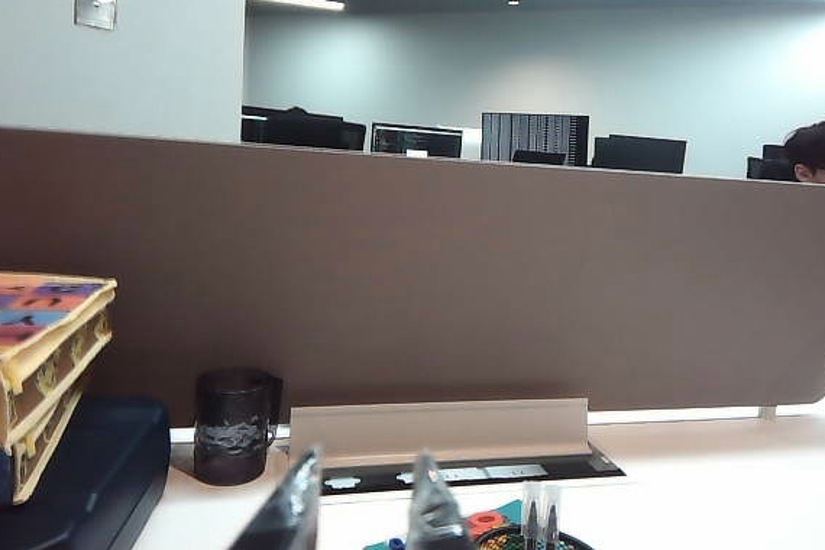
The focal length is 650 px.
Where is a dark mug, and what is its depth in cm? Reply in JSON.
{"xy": [236, 397], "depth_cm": 66.8}
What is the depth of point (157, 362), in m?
0.718
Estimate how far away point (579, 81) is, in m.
5.363
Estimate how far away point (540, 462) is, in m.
0.768
